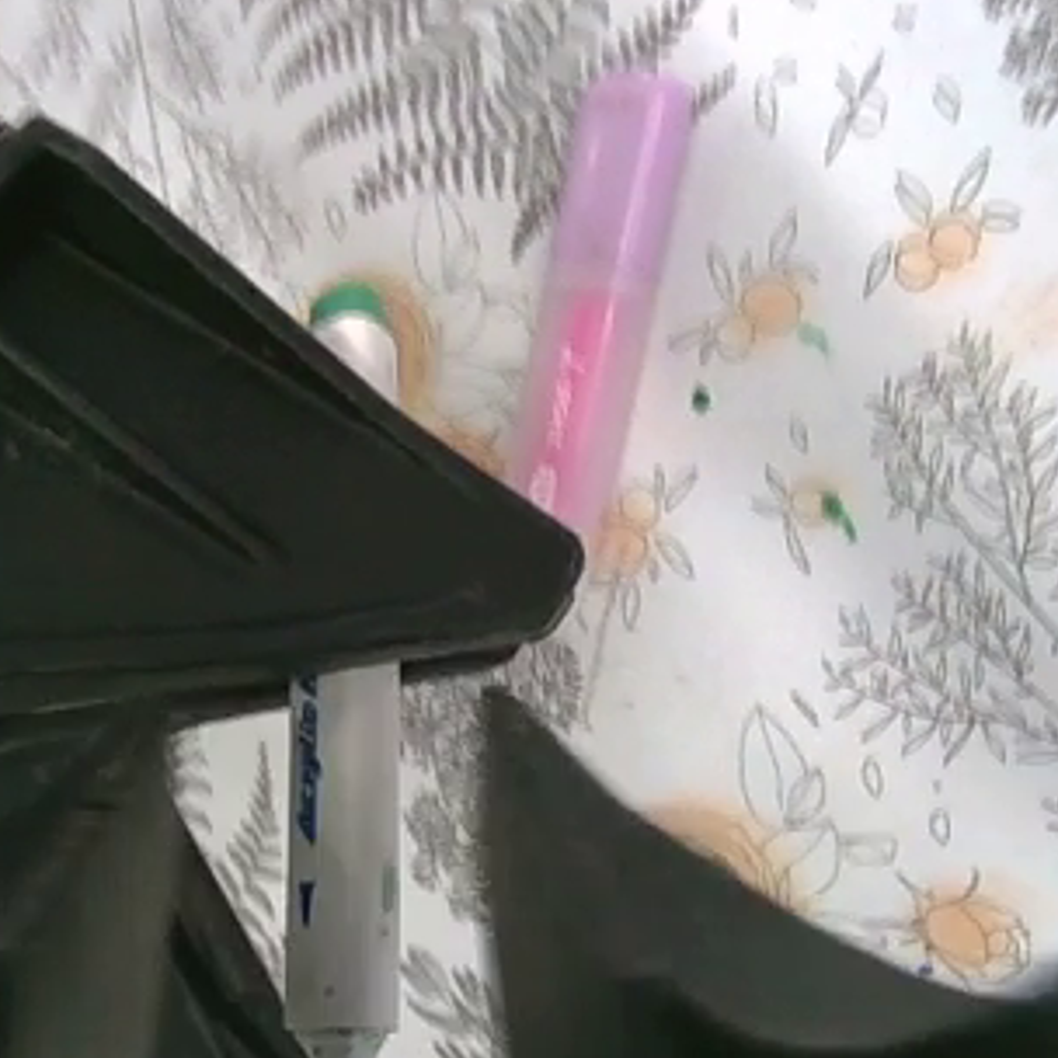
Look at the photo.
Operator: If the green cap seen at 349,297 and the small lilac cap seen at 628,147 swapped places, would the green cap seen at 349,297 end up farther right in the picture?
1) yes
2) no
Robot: 1
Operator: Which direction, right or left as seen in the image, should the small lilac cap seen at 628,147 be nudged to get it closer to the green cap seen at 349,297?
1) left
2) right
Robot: 1
